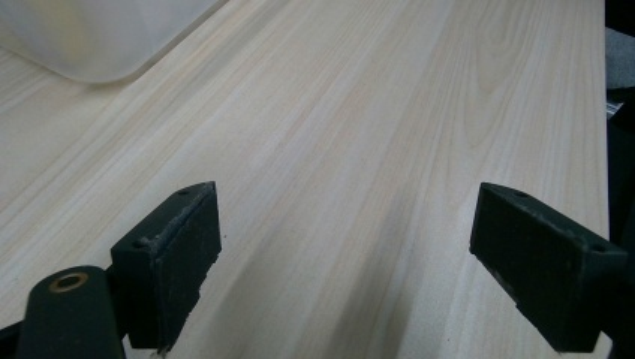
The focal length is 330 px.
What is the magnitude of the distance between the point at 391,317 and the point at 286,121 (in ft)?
0.315

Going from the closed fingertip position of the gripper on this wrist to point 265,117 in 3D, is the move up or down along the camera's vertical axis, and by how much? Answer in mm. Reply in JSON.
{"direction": "up", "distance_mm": 36}

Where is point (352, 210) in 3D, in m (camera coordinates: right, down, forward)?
(0.015, 0.013, 0.136)

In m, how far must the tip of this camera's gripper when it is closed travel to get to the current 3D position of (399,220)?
0.036

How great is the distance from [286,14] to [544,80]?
0.161 metres

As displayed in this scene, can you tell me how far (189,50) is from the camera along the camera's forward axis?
0.565 ft

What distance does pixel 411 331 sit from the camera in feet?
0.376

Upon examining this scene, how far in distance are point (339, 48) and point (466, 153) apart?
0.301ft

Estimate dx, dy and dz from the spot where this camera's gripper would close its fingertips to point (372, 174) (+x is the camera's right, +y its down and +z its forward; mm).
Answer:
(15, -9, 34)

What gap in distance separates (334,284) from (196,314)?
49 mm

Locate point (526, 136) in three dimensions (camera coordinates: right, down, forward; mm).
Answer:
(110, -22, 169)

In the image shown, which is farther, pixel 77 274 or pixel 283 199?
pixel 283 199

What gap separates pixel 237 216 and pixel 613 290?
11.1cm

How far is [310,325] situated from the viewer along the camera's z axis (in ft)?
0.368

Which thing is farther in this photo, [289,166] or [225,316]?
[289,166]

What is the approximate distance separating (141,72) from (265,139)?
0.074 meters

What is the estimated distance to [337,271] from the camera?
12.2 centimetres

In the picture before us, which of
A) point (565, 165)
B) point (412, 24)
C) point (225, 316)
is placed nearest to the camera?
point (225, 316)

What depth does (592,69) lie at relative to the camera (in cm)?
20.6

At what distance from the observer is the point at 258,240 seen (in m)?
0.125

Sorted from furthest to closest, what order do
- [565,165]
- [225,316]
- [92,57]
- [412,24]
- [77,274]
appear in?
[412,24] > [565,165] > [92,57] > [225,316] > [77,274]

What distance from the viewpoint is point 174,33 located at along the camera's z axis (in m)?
0.164

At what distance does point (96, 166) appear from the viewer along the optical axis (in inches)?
5.21

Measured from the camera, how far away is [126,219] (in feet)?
0.404

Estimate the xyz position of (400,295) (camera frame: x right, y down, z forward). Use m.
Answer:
(0.032, 0.044, 0.121)

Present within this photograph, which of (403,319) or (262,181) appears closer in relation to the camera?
(403,319)

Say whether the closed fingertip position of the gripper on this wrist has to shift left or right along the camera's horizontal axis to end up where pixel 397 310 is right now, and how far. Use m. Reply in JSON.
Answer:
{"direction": "right", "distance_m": 0.019}
